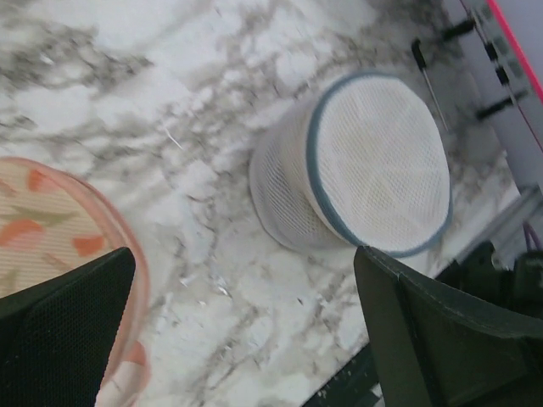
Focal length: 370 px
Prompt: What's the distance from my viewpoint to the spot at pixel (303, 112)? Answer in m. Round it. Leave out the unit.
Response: 0.30

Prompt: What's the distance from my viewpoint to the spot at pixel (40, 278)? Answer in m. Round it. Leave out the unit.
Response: 0.25

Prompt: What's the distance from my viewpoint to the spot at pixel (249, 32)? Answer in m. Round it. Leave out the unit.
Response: 0.42

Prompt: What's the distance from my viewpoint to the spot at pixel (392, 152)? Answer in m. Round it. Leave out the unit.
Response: 0.33

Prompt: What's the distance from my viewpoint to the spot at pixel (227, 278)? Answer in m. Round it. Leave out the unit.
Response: 0.36

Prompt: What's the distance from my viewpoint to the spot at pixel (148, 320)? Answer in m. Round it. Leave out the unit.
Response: 0.31

